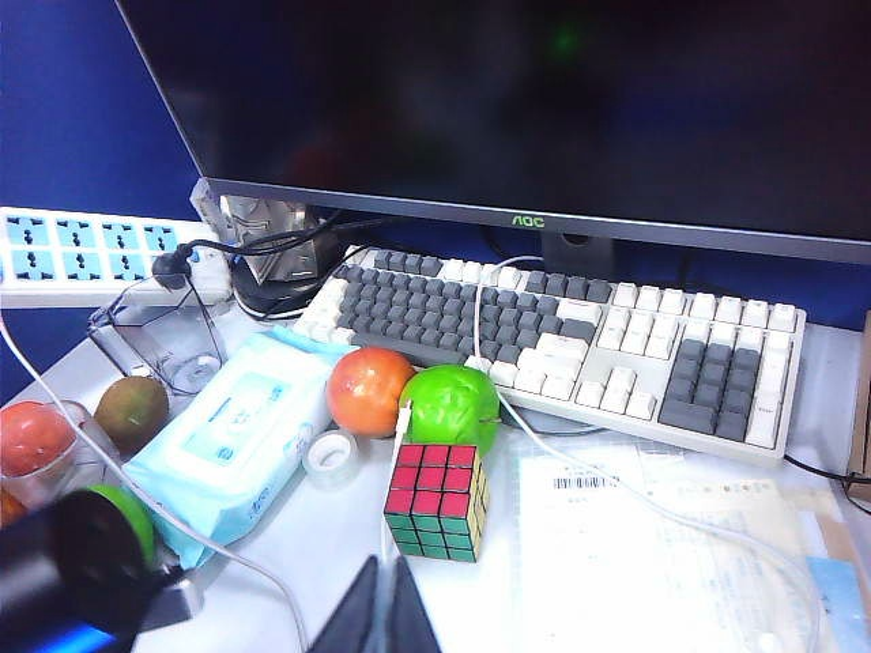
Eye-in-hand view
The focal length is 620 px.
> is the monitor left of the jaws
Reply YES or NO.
NO
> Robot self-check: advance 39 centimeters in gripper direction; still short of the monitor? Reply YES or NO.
NO
